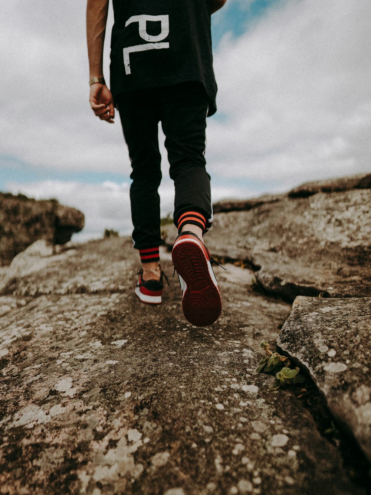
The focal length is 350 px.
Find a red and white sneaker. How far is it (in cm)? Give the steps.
Position in the image: (196, 280)
Endpoints: (185, 231), (206, 325)
Span in pixels = sqrt((206 - 185)^2 + (325 - 231)^2) = 96 px
Physical span ≈ 28.5 cm
Depth = focal length * physical span / span in pixels = 350 * 28.5 / 96 = 103.9 cm
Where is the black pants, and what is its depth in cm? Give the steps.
Position in the image: (179, 147)
Endpoints: (161, 244), (168, 86)
Span in pixels = sqrt((168 - 161)^2 + (244 - 86)^2) = 158 px
Physical span ≈ 55.3 cm
Depth = focal length * physical span / span in pixels = 350 * 55.3 / 158 = 122.5 cm
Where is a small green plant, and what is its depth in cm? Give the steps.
Position in the image: (278, 368)
Endpoints: (260, 346), (295, 384)
Span in pixels = sqrt((295 - 260)^2 + (384 - 346)^2) = 52 px
Physical span ≈ 13.7 cm
Depth = focal length * physical span / span in pixels = 350 * 13.7 / 52 = 92.2 cm
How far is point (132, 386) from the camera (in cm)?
90.2
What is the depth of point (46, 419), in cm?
82.7
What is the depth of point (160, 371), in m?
0.950
